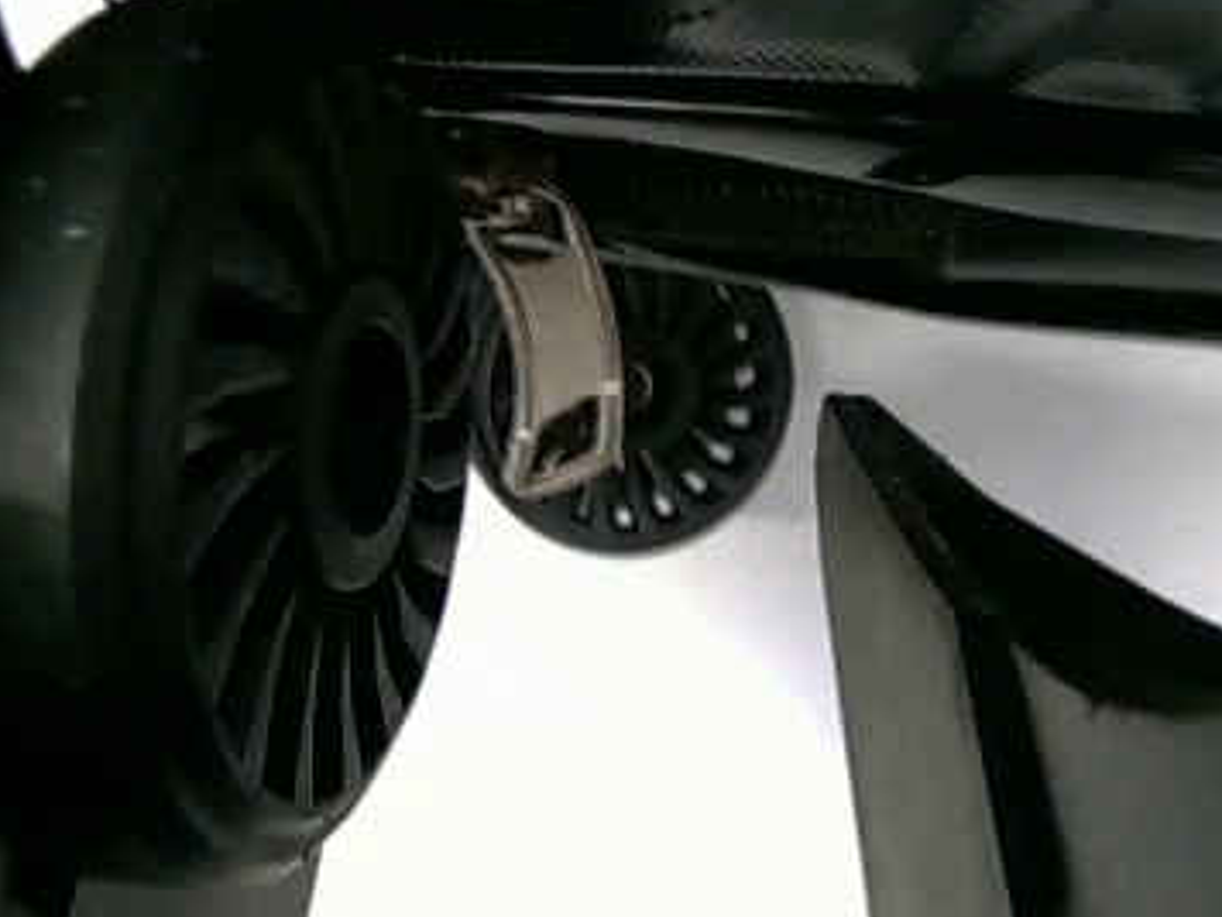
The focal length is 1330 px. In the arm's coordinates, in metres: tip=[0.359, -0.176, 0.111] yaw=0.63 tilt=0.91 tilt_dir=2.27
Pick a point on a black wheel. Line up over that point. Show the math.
Black wheel: at (241, 431)
Spot straight below the gripper: (655, 386)
Offset right in the image ≈ -0.012 m
Offset up in the image ≈ 0.005 m (measured parallel to the ground, though from here the point appears below the landing spot)
Image right, in the arm's axes = (cos(yaw), sin(yaw)) = (cos(0.63), sin(0.63)) = (0.808, 0.589)
Image up, in the arm's axes = (-sin(yaw), cos(yaw)) = (-0.589, 0.808)
Move = offset right × image right + offset up × image up = -0.012 × (0.808, 0.589) + 0.005 × (-0.589, 0.808) = (-0.013, -0.003) m
Goal = tip + move = (0.359, -0.176) + (-0.013, -0.003) = (0.346, -0.179) m
Length of the move = √((-0.013)² + (-0.003)²) = 0.013 m
Lined up to begin with (within 0.02 m)? 0.013 < 0.02, so yes
